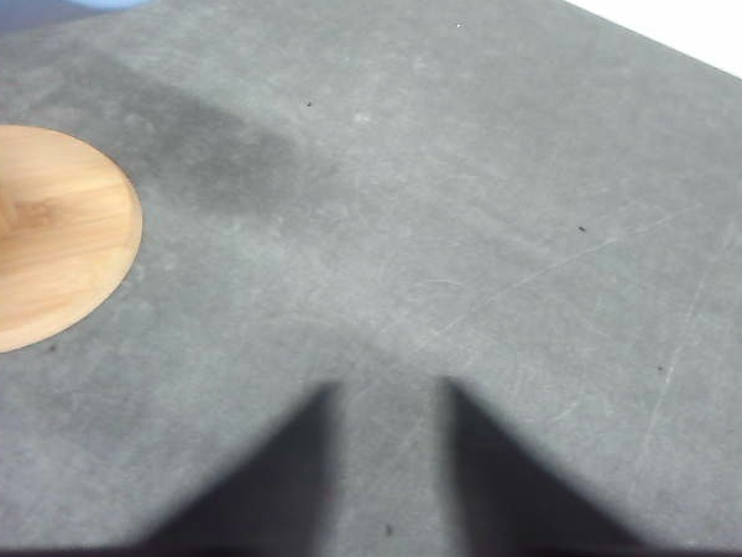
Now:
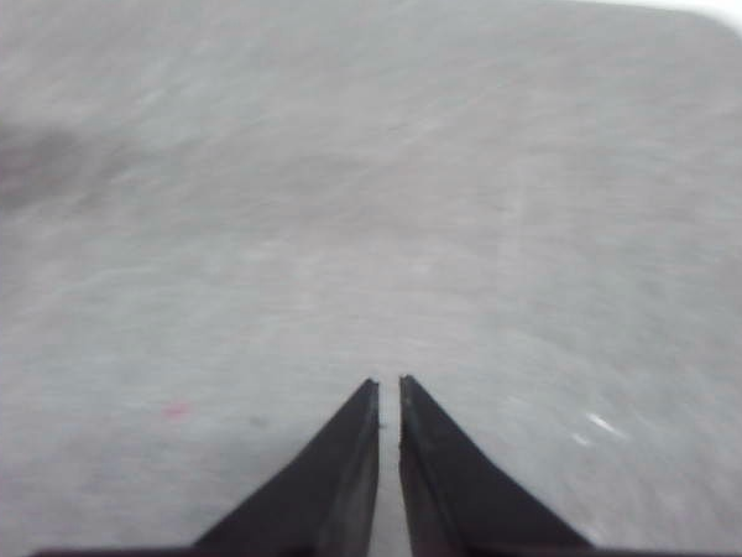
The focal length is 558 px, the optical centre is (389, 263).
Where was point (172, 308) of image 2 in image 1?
[343, 377]
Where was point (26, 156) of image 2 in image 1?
[246, 155]
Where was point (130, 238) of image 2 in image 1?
[320, 283]
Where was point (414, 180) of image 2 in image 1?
[584, 302]
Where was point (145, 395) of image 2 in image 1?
hidden
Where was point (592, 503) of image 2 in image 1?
out of view
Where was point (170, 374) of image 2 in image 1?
hidden
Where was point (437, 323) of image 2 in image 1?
hidden
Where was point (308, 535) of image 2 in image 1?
on the gripper
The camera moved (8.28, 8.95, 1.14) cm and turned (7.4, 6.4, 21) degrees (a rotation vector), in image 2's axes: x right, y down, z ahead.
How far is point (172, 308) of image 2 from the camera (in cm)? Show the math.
Same point in image 1: (343, 377)
Lens distortion: small
Corrected for the turn = (343, 377) rotated by (-7.4, -6.4, -21) degrees = (338, 476)
Disparity in y = 476 - 308 = 168 px
Pixels from centre = 476 - 263 = 213 px
Depth = (focal length * move down - pixels from centre * move ahead) / disparity = (558 * 8.95 - 213 * 1.14) / 168 = (4994.1 - 242.82) / 168 = 4751.28 / 168 = 28.3 cm
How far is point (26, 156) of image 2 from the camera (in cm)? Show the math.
Same point in image 1: (246, 155)
Lens distortion: small
Corrected for the turn = (246, 155) rotated by (-7.4, -6.4, -21) degrees = (163, 295)
Disparity in y = 295 - 156 = 139 px
Pixels from centre = 295 - 263 = 32 px
Depth = (focal length * move down - pixels from centre * move ahead) / disparity = (558 * 8.95 - 32 * 1.14) / 139 = (4994.1 - 36.48) / 139 = 4957.62 / 139 = 35.7 cm
